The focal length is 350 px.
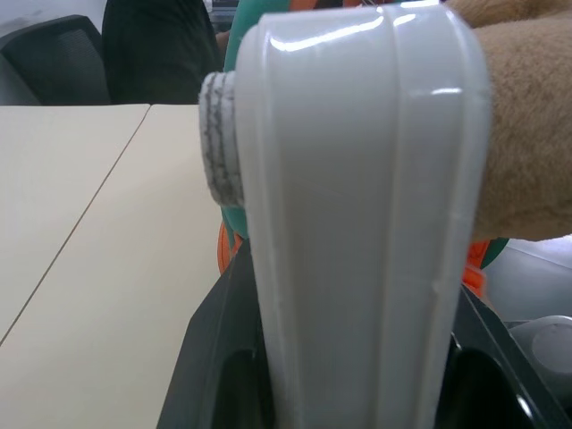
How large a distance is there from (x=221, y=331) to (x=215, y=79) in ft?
0.148

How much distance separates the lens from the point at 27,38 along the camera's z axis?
2.635ft

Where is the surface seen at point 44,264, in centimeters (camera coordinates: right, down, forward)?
(-23.3, 4.6, 33.6)

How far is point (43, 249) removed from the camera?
0.350 m

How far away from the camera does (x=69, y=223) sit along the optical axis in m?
0.379

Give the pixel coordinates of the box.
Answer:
[357,223]

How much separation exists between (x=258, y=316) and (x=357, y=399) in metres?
0.023

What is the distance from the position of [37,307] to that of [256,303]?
12.62 inches

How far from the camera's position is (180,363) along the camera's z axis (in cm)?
5.8

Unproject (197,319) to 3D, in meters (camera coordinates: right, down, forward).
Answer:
(-0.016, 0.019, 0.064)

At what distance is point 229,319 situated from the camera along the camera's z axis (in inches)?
2.44

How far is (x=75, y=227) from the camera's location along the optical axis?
37.5cm

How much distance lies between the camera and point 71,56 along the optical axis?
89.2 cm

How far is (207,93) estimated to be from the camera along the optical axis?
0.063m

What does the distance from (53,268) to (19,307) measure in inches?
1.77
